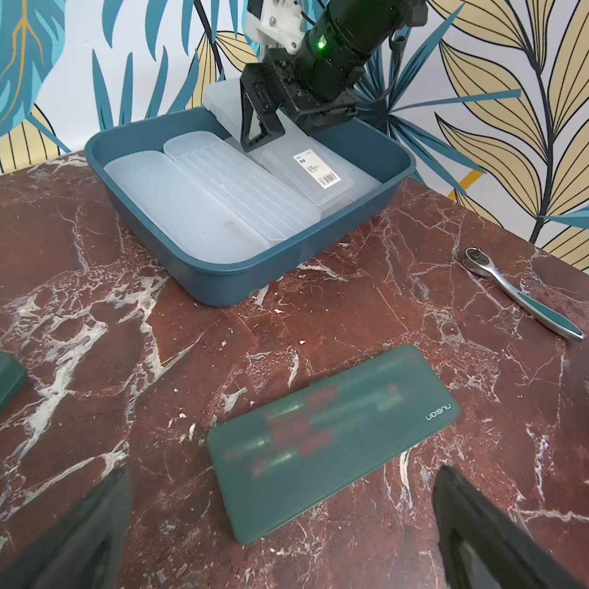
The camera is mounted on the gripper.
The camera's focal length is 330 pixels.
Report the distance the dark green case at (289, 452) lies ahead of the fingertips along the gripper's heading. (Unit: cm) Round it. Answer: 10
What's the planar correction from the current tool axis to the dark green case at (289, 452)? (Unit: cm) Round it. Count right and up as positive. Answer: 1, -11
